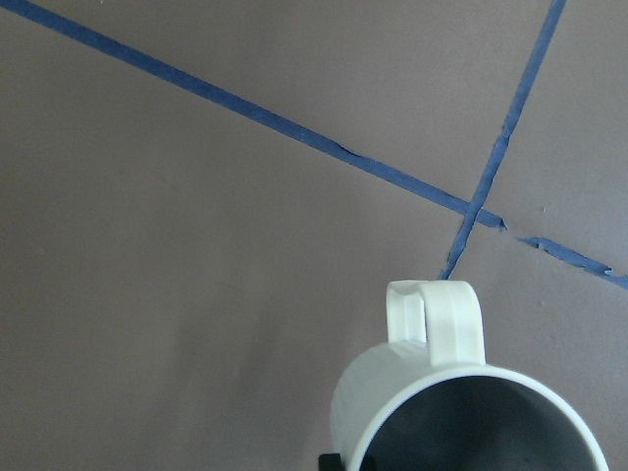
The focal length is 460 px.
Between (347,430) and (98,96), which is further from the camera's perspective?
(98,96)

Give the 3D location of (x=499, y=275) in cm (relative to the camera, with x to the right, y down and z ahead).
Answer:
(13.8, 2.8, 34.0)

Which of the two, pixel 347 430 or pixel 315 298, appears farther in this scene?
pixel 315 298

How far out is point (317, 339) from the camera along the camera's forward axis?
0.326 meters

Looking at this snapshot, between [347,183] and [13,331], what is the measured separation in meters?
0.242

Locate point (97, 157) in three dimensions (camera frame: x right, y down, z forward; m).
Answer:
(-0.139, -0.052, 0.293)

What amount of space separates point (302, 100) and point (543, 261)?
0.214 m

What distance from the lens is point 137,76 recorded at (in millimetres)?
291

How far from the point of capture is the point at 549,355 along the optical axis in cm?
35.2

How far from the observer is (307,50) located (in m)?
0.305

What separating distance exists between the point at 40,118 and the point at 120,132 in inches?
1.90

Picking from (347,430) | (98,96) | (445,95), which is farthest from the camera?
(445,95)

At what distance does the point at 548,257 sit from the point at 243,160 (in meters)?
0.236

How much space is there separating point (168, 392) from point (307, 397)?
0.320 feet

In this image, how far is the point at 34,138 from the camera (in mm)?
287

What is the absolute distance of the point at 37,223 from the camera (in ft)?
0.959

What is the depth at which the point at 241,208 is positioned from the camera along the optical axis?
30.9cm

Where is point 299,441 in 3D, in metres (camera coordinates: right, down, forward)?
(-0.011, 0.148, 0.332)

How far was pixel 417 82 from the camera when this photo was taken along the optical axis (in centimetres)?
31.7

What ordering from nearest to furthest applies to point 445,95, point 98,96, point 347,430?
point 347,430
point 98,96
point 445,95

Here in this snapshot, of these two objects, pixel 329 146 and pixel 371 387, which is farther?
pixel 329 146

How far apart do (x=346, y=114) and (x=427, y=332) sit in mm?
189

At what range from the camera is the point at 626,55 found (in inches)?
13.22
